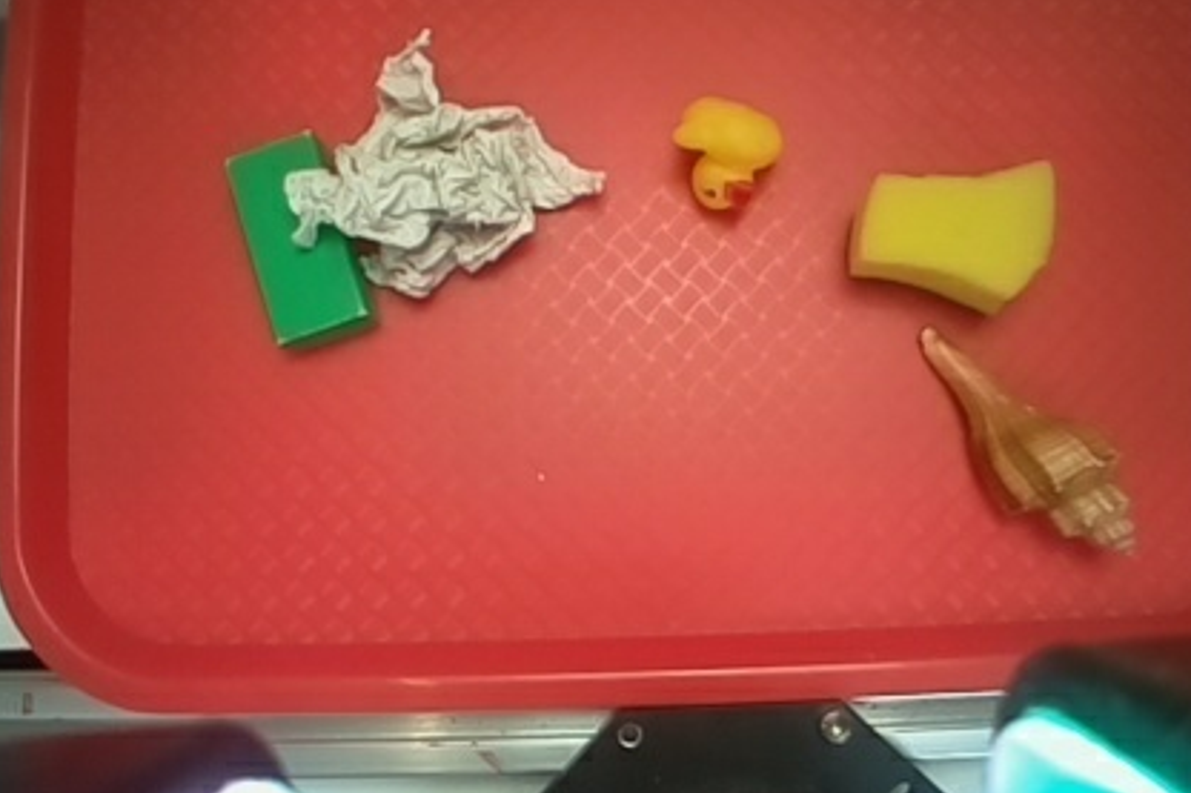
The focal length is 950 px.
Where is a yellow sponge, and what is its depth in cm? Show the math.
Pixel: (951, 233)
Edge pixels: (851, 237), (1052, 237)
Apparent span = 1052 - 851 = 201 px
Actual span: about 6.4 cm
Depth = focal length * actual span / apparent span = 950 * 6.4 / 201 = 30.2 cm
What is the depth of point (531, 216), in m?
0.303
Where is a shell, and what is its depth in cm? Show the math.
Pixel: (1029, 445)
Edge pixels: (988, 496), (1042, 415)
Apparent span = sqrt((1042 - 988)^2 + (496 - 415)^2) = 97 px
Actual span: about 3.0 cm
Depth = focal length * actual span / apparent span = 950 * 3.0 / 97 = 29.4 cm
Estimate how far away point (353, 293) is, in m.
0.296
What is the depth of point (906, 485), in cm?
30.4
